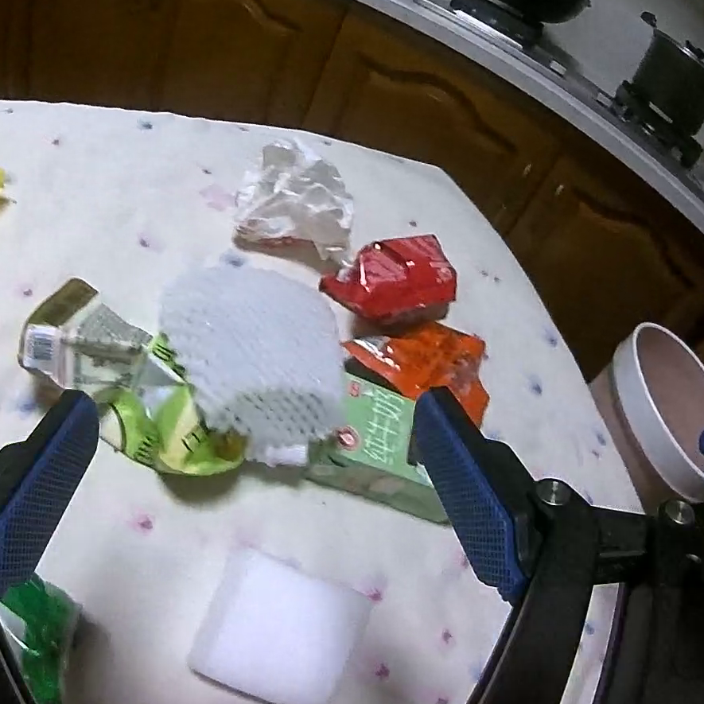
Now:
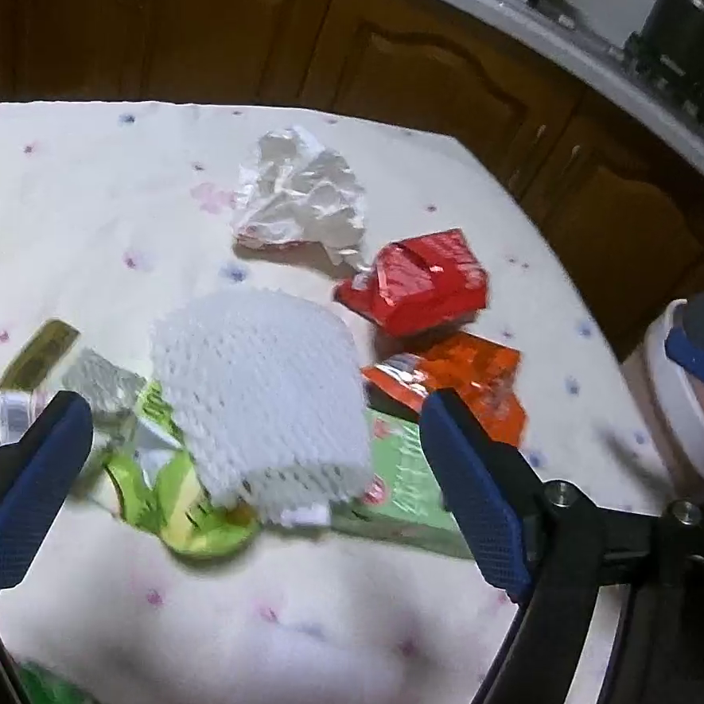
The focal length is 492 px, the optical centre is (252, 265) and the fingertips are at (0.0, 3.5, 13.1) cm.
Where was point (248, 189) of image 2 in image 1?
[250, 189]
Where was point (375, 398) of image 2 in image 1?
[351, 365]
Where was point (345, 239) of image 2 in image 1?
[333, 237]
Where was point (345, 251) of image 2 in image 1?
[332, 248]
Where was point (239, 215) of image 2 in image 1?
[241, 211]
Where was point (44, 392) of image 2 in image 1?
[67, 329]
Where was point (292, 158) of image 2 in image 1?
[290, 166]
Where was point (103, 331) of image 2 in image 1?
[117, 295]
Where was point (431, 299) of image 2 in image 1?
[405, 288]
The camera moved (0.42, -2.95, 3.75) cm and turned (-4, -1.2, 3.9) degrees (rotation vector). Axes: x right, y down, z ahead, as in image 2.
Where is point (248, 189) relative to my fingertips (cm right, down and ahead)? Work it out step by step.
Same point in image 1: (250, 189)
Lens distortion: small
Corrected for the turn = (250, 189) rotated by (4, 1.2, -3.9) degrees = (254, 153)
Shift in y = 153 − 189 = -36 px
Pixels from centre = 153 − 265 = -112 px
Depth = (focal length × move down − pixels from centre × move ahead) / shift = (492 × (-2.95) − (-112) × 3.75) / (-36) = (-1451.4 − (-420)) / (-36) = -1031.4 / (-36) = 28.7 cm
Right of the camera = (x − centre x) × depth / focal length = (248 − 252) × 28.7 / 492 = -0.2 cm
Down from the camera = (y − centre y) × depth / focal length = (189 − 265) × 28.7 / 492 = -4.4 cm
Offset = (right, down, depth) − fingertips = (-0.2, -4.4, 28.7) − (0.0, 3.5, 13.1) = (-0.2, -7.9, 15.6) cm
Between the fingers? no
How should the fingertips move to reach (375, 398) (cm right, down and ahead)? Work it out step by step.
Same point in image 1: (351, 365)
Lens distortion: small
Corrected for the turn = (351, 365) rotated by (4, 1.2, -3.9) degrees = (366, 323)
Shift in y = 323 − 398 = -75 px
Pixels from centre = 323 − 265 = 58 px
Depth = (focal length × move down − pixels from centre × move ahead) / shift = (492 × (-2.95) − 58 × 3.75) / (-75) = (-1451.4 − 217.5) / (-75) = -1668.9 / (-75) = 22.3 cm
Right of the camera ≈ 5.9 cm
Down from the camera ≈ 6.4 cm
Offset = (right, down, depth) − fingertips = (5.9, 6.4, 22.3) − (0.0, 3.5, 13.1) = (5.9, 2.9, 9.2) cm
Between the fingers? no
